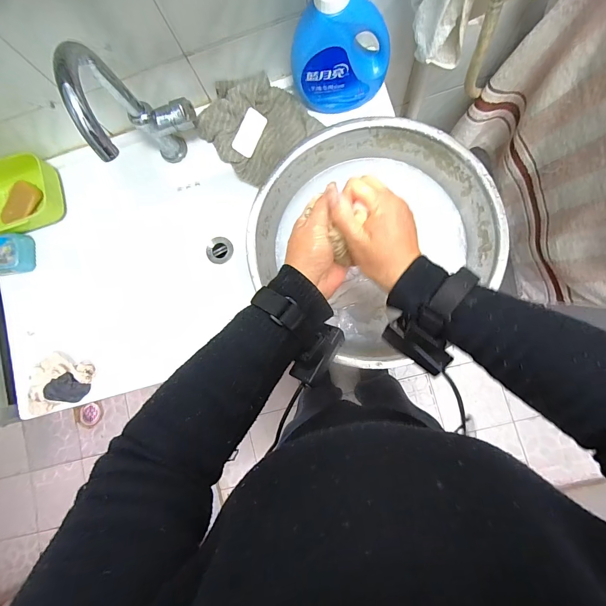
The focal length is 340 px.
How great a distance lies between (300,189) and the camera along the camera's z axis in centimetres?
55.6

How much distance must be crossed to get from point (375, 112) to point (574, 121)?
316 mm

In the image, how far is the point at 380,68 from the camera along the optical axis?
0.528 m

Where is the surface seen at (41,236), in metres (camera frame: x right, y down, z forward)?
(-0.503, -0.128, 0.646)

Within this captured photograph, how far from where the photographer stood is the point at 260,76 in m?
0.586

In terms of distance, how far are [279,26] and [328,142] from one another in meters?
0.200

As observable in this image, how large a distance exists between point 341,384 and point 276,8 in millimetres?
1138

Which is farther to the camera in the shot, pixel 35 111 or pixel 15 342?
pixel 15 342

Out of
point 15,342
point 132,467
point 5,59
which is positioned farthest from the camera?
point 15,342

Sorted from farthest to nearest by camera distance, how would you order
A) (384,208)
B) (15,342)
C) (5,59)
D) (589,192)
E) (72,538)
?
1. (15,342)
2. (589,192)
3. (5,59)
4. (384,208)
5. (72,538)

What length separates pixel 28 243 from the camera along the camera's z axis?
0.639 metres

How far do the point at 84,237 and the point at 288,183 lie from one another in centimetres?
43.8

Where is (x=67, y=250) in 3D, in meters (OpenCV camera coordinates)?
(-0.468, -0.104, 0.667)

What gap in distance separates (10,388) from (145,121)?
548mm

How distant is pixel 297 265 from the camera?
335 millimetres

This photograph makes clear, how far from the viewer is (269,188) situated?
20.25 inches

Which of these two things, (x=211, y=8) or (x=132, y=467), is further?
(x=211, y=8)

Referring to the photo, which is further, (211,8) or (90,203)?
(90,203)

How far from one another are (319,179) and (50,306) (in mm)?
578

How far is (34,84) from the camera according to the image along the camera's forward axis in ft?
1.642

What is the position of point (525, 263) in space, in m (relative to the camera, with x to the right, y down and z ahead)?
(0.508, -0.091, 0.765)

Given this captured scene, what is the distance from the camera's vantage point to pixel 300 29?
0.470 m

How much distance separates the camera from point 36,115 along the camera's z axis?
1.862 feet
